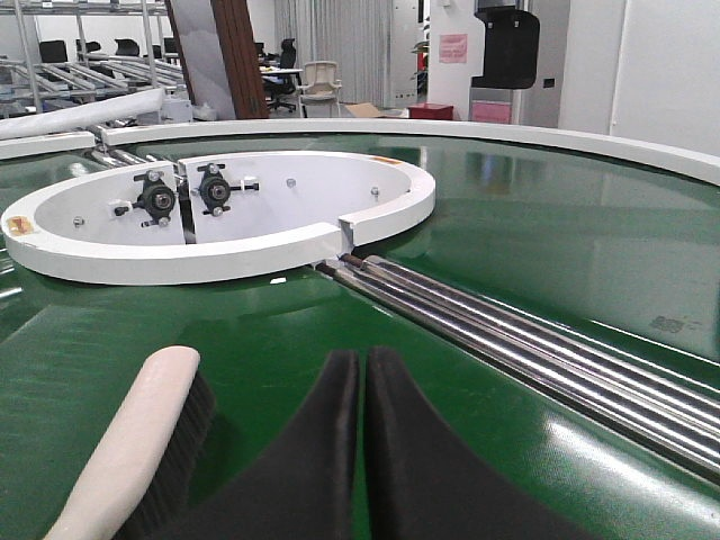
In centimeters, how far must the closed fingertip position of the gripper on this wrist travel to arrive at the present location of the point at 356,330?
39.5

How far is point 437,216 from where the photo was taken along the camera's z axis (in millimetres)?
854

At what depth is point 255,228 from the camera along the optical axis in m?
1.176

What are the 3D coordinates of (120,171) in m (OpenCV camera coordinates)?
(-0.428, -0.146, 1.002)

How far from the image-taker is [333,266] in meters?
0.667

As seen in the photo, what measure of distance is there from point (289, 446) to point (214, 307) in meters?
0.503

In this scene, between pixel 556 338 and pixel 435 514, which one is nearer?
pixel 435 514

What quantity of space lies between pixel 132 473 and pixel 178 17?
7.535 ft

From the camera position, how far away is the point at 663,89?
3.157 m

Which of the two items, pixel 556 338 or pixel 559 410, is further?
pixel 556 338

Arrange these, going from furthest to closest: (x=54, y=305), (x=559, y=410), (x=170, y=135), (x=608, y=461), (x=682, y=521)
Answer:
(x=170, y=135), (x=54, y=305), (x=559, y=410), (x=608, y=461), (x=682, y=521)

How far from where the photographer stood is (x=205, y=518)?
62 mm

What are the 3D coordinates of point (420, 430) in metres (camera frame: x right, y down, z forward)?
(0.009, 0.027, 0.085)

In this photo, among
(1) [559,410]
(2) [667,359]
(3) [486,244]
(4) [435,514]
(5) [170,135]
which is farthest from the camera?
(5) [170,135]

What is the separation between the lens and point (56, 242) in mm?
646

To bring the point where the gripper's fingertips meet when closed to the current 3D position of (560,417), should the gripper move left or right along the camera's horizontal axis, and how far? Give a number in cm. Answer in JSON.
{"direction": "right", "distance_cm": 13.9}

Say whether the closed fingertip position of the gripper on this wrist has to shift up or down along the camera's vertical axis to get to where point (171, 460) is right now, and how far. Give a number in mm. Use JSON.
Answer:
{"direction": "down", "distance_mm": 86}

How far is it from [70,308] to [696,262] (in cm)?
68.9

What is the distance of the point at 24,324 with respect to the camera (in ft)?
1.766

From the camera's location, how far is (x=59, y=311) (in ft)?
1.845

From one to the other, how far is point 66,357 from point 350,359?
1.474 feet

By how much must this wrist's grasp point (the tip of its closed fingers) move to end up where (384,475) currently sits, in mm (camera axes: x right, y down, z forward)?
(4, 4, -34)

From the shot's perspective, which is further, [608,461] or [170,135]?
[170,135]

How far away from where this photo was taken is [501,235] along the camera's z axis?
2.486 feet

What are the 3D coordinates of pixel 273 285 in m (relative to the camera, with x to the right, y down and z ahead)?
(-0.095, 0.035, 0.611)

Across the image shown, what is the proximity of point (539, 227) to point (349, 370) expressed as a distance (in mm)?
727

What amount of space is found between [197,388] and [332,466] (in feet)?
1.012
